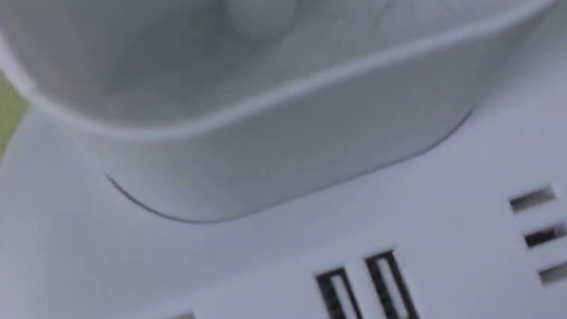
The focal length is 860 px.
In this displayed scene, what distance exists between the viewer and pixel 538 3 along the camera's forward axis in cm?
9.1

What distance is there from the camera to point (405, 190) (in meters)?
0.14

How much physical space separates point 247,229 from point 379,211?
0.02 meters

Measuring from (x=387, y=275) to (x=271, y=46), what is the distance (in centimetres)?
4.4

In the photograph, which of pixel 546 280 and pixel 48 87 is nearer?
pixel 48 87

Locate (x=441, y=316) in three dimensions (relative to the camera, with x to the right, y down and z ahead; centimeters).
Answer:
(2.5, 2.5, 13.6)

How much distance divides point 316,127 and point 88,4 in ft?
0.13

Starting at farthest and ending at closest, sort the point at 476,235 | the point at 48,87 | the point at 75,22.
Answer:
the point at 476,235 > the point at 75,22 > the point at 48,87

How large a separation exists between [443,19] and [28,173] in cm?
7.4

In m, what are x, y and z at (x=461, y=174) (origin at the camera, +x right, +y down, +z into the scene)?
(0.029, 0.002, 0.141)

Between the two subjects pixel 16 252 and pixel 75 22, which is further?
pixel 16 252

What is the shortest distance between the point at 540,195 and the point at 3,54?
89 mm

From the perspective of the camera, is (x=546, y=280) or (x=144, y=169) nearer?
(x=144, y=169)

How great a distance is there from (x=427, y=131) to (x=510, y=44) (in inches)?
1.14

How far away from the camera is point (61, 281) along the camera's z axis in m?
0.14

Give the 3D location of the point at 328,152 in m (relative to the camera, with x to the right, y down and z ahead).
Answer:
(0.006, -0.001, 0.116)

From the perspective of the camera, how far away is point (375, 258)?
5.43 inches

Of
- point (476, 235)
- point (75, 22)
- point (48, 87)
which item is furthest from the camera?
point (476, 235)

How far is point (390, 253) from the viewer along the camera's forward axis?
0.453ft

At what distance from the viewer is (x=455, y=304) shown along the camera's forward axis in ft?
0.45

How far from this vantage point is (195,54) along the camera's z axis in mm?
149

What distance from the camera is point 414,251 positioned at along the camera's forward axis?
0.14m

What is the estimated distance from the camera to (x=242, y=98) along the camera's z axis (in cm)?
14.7
